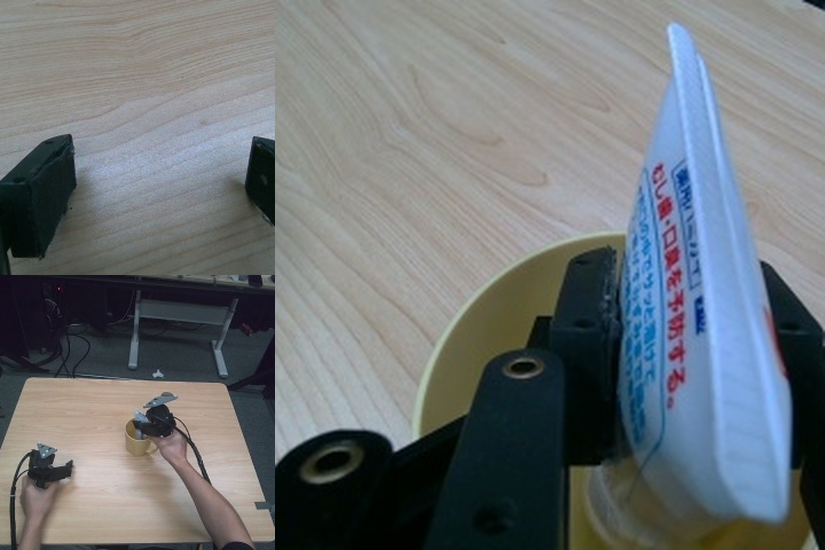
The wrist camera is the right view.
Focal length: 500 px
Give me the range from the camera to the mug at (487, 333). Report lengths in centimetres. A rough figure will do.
11cm
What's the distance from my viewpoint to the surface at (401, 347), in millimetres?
230mm
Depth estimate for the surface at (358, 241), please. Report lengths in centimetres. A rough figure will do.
27cm
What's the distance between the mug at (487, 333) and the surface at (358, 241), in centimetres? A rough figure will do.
17cm
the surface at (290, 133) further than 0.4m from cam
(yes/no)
No
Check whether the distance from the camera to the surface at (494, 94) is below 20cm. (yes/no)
No
